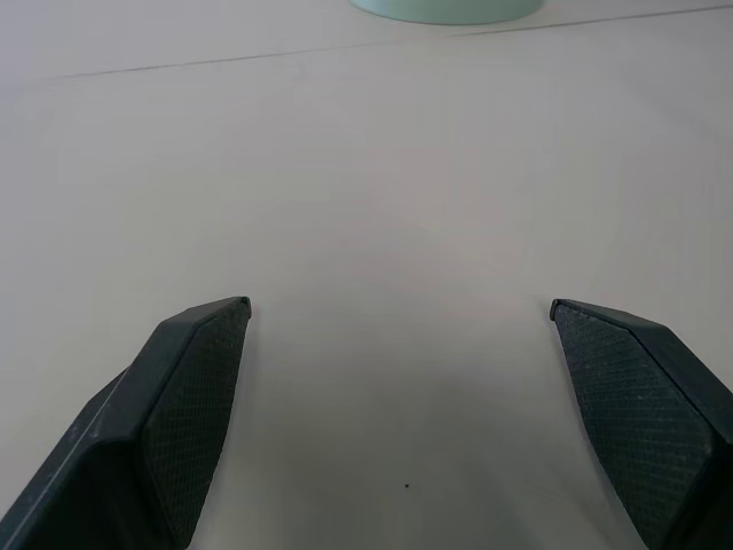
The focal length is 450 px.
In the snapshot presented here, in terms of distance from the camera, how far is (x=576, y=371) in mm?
86

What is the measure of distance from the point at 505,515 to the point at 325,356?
0.048m

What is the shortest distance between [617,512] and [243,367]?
0.079 metres

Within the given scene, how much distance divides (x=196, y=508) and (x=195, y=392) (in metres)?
0.018

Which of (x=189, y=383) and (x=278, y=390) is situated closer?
(x=189, y=383)

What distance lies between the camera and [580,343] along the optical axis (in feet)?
0.283

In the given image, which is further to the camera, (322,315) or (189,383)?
(322,315)

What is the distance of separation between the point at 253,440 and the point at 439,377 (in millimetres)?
41

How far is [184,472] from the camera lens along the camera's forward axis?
6.5 centimetres

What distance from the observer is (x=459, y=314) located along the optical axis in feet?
0.360

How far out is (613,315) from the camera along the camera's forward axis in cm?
8.1

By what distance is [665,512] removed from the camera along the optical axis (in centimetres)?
6.1

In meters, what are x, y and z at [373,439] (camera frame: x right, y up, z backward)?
(0.001, -0.033, -0.090)

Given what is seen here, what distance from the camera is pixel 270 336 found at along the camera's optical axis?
0.348 feet

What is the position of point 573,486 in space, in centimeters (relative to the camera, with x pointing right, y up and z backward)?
(3.9, -4.0, -8.4)

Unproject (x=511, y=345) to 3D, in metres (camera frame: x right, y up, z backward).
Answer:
(0.033, -0.016, -0.104)

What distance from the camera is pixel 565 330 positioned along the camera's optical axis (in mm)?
97

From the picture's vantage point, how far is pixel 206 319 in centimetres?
7.7

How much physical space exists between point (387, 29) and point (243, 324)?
220 mm

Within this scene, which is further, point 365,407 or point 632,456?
point 365,407

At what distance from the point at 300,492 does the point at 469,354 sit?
0.046 meters
